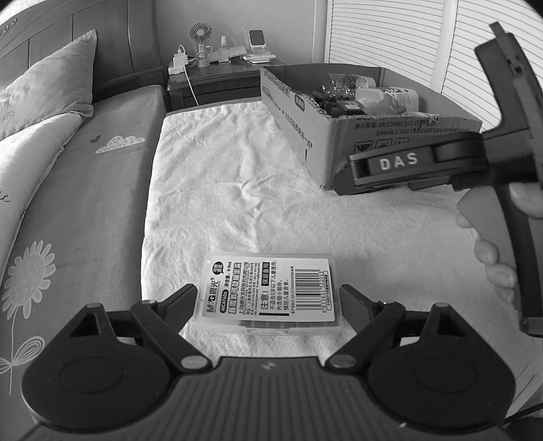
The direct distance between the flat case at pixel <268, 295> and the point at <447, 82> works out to 0.785 metres.
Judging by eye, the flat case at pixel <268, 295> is 0.145 metres from the camera.
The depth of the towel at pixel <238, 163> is 0.274 metres.
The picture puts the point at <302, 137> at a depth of 0.245 metres.
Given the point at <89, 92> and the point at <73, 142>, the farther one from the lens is the point at <89, 92>.
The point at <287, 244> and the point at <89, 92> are 0.915 metres apart.
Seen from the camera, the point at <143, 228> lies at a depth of 0.341 metres.
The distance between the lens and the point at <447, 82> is 0.506 metres.
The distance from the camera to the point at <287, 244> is 0.199 metres.
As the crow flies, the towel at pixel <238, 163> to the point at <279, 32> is 1.176 metres.
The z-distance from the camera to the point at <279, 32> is 1.001 metres.
